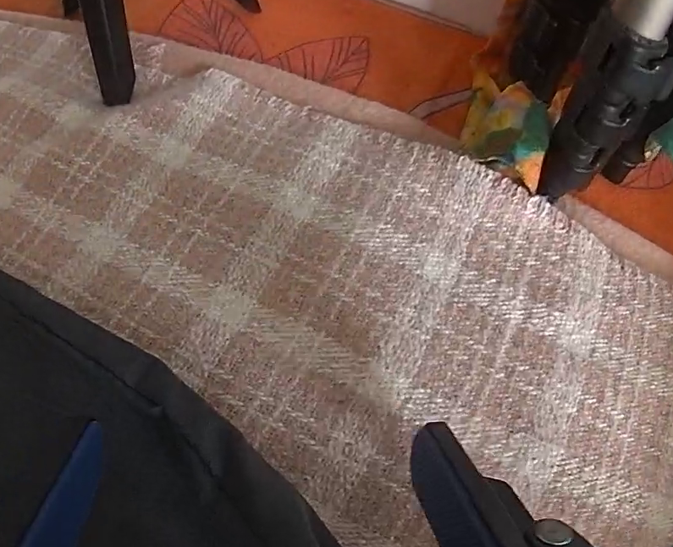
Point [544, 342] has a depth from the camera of 14.7 centimetres.
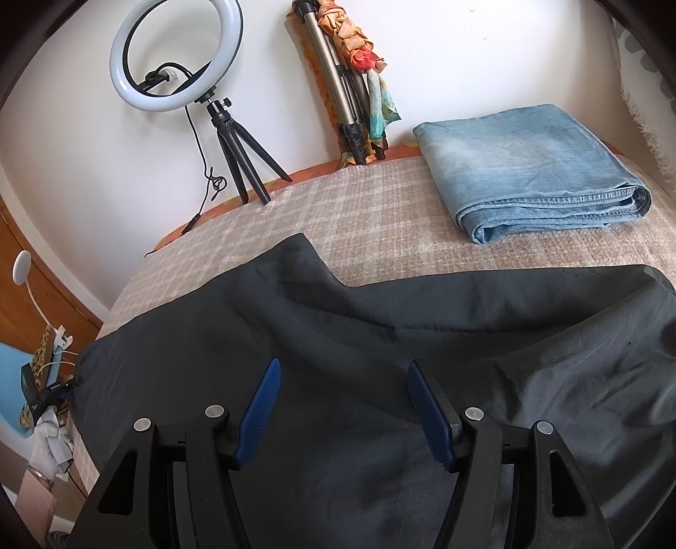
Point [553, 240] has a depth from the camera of 16.2 centimetres.
